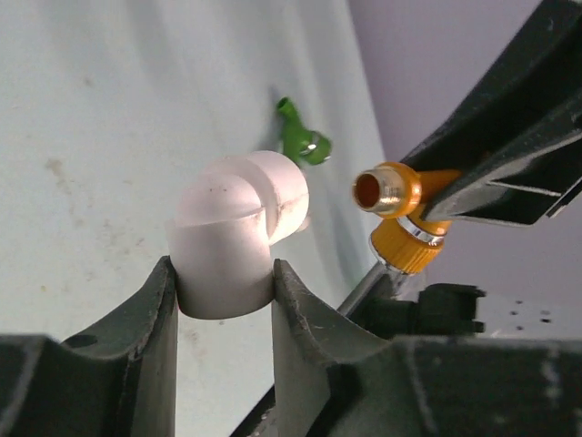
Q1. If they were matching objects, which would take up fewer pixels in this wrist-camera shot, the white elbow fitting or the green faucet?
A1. the green faucet

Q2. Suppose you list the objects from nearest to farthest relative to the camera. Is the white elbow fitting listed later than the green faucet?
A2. no

